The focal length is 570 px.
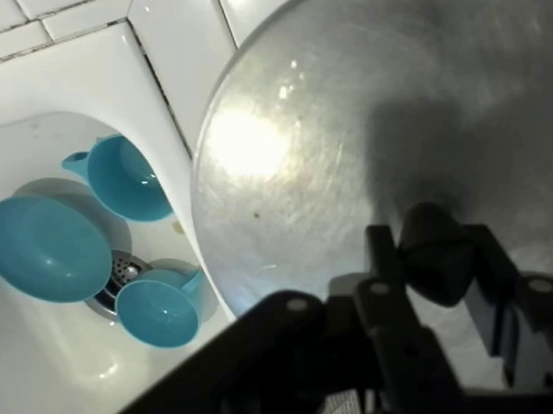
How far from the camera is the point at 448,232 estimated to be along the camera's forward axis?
0.490 feet

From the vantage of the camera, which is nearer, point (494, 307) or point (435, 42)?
point (494, 307)

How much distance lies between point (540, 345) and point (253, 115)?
103 millimetres

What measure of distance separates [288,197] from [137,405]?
0.311ft

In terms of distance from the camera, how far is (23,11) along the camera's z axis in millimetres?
360

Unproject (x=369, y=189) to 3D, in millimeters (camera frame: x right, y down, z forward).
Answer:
(28, -6, 173)

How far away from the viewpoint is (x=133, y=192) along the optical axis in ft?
1.926

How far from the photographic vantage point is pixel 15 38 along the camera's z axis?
37.0cm

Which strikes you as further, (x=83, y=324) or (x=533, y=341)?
(x=83, y=324)

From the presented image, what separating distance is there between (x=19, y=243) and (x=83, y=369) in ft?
0.684

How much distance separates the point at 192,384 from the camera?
9.8 cm

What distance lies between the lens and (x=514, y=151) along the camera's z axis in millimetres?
164

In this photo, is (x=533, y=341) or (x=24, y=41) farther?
(x=24, y=41)

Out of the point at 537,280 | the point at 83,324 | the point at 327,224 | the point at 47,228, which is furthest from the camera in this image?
the point at 83,324

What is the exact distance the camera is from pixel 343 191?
0.175m

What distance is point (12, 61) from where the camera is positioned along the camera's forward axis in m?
0.375

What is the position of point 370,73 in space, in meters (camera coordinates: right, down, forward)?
(0.027, -0.038, 0.160)

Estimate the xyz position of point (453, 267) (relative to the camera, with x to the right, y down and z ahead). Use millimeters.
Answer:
(45, 15, 143)

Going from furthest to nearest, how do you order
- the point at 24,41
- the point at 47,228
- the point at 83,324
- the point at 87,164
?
1. the point at 83,324
2. the point at 47,228
3. the point at 87,164
4. the point at 24,41

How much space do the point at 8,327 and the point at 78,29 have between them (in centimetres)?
47.3

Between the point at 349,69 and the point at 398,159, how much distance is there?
3.1 cm

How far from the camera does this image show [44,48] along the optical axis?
0.371 meters

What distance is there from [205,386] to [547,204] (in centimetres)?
12.2
